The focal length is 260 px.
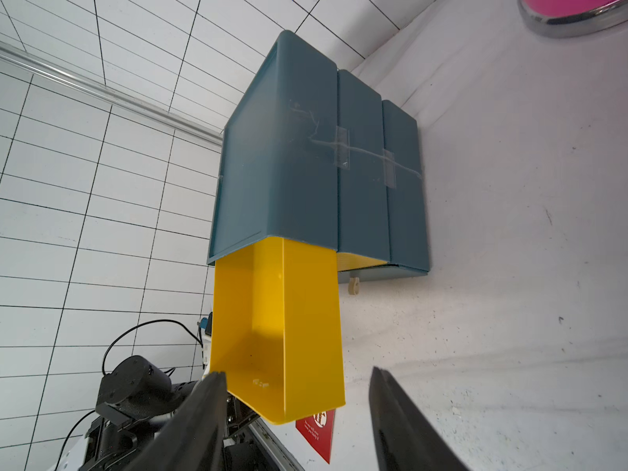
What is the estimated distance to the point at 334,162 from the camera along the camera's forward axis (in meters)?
0.264

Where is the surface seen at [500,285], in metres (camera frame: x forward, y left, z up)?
(0.279, -0.186, -0.047)

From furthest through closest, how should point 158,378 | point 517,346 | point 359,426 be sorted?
point 359,426 > point 158,378 > point 517,346

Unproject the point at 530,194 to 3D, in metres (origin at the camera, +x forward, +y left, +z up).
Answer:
(0.273, -0.211, 0.038)

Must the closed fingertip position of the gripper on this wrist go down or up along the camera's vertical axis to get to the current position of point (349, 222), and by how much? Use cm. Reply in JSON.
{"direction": "up", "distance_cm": 6.3}

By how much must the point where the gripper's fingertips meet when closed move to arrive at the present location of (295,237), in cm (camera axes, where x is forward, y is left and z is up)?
(12.3, 1.0, 4.9)

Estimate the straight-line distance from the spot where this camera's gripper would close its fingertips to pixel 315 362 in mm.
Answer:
117

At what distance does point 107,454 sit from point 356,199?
0.441m

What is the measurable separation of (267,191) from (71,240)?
70.7 cm

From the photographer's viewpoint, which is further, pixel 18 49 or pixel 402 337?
pixel 18 49

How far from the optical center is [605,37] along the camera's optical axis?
0.252m

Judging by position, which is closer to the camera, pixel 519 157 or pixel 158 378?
pixel 519 157

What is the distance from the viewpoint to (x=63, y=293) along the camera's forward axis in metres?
0.607

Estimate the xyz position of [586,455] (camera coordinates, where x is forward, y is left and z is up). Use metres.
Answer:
(0.215, -0.206, -0.156)

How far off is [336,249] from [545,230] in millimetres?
195

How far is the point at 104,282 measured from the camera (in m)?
0.658

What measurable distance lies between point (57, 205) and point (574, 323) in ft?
3.135

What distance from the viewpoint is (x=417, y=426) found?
0.069 meters

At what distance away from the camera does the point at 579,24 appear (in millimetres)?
263

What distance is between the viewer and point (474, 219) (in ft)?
1.016

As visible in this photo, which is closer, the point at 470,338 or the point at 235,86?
the point at 470,338

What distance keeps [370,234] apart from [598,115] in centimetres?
21.3

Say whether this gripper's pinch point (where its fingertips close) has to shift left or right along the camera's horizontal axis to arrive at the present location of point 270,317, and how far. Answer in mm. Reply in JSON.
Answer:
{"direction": "left", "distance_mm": 50}

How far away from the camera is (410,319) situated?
0.348m

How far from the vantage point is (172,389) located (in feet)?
1.189

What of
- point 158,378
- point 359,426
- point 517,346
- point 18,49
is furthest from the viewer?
point 18,49

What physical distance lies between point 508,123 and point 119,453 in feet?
1.985
